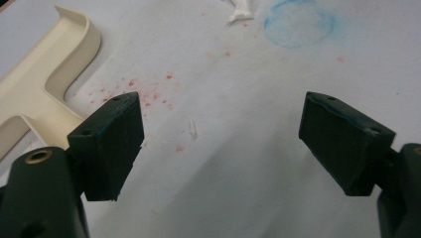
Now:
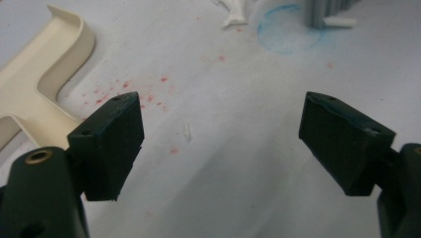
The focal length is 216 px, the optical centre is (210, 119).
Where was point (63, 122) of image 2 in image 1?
[70, 121]
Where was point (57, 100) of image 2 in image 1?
[64, 99]
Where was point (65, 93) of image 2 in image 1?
[72, 92]
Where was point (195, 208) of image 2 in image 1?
[201, 207]
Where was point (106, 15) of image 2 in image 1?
[112, 14]
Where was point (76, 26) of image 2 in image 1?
[83, 25]
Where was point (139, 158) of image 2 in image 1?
[143, 156]
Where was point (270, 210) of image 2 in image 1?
[278, 210]
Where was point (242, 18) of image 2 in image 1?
[248, 13]
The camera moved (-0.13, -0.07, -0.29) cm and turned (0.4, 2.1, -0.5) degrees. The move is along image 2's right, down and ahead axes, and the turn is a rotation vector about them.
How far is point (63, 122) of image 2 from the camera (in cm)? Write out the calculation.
In image 1: (70, 121)
Lens distortion: small
Corrected for the turn = (70, 121) rotated by (-0.4, -2.1, 0.5) degrees = (58, 121)
Shift in x = 58 − 63 = -5 px, too small to triangulate
Depth ≈ 15.6 cm
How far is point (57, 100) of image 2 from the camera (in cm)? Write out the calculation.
In image 1: (64, 99)
Lens distortion: small
Corrected for the turn = (64, 99) rotated by (-0.4, -2.1, 0.5) degrees = (52, 99)
Shift in x = 52 − 57 = -5 px, too small to triangulate
Depth ≈ 18.0 cm
